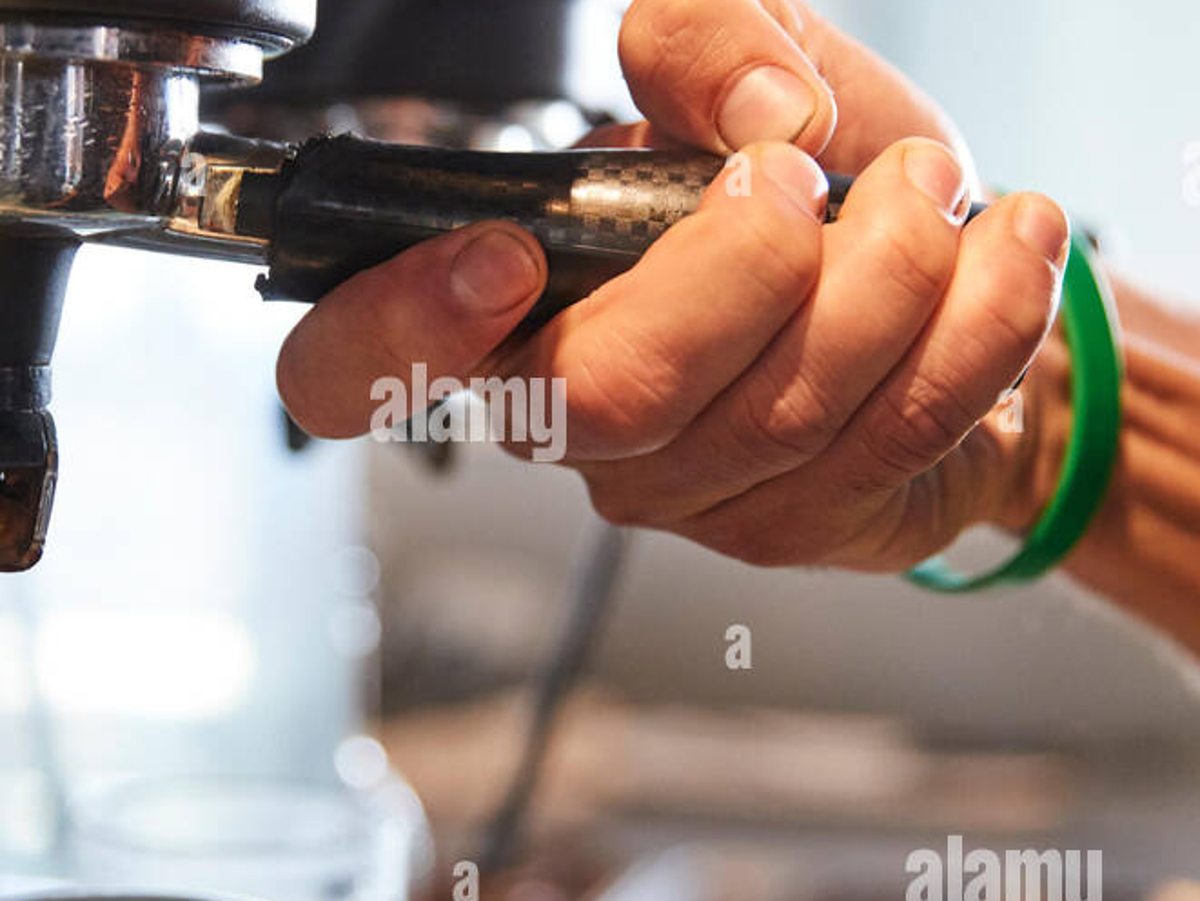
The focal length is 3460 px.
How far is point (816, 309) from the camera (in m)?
0.564
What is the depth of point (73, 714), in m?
0.811
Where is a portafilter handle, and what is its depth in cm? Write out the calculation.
Location: (447, 193)
Edge pixels: (186, 200), (845, 200)
Size in pixels = 845 − 186 = 659 px
Actual size ≈ 10.3 cm
Distance = focal length × actual size ÷ size in pixels = 3460 × 10.3 ÷ 659 = 54.1 cm
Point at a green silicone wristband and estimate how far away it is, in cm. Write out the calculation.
Location: (1079, 445)
Edge pixels: (1017, 578), (1106, 284)
Size in pixels = √((1106 − 1017)² + (578 − 284)²) = 307 px
Actual size ≈ 6.2 cm
Distance = focal length × actual size ÷ size in pixels = 3460 × 6.2 ÷ 307 = 69.9 cm
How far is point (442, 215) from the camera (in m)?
0.542
